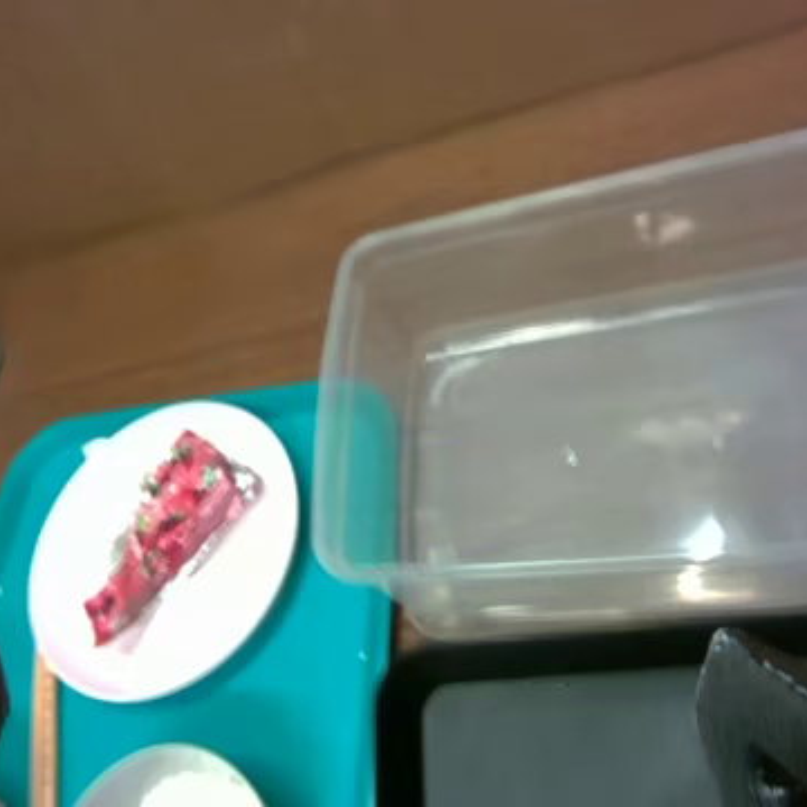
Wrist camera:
How close are the fingertips to the teal tray located at (276, 713), distance-wise (centimeters)? Roughly is fine.
=> about 31 cm
How close are the fingertips to the black tray located at (557, 725), distance-wise (centimeters)? Roughly is fine.
=> about 27 cm
How close are the fingertips to the plate located at (198, 626), distance-wise (centimeters)? Roughly is fine.
=> about 35 cm
